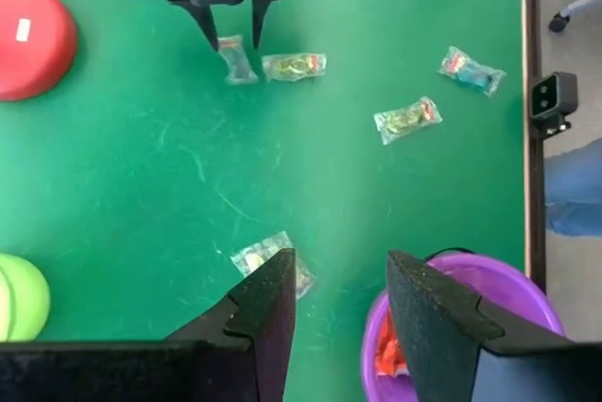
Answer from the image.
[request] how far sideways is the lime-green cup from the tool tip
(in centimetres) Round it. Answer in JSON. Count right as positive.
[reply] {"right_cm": -28}
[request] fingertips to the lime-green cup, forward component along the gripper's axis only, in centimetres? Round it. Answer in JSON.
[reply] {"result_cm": 17}
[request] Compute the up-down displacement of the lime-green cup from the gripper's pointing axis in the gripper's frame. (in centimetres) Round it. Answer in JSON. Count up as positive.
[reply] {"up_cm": -12}
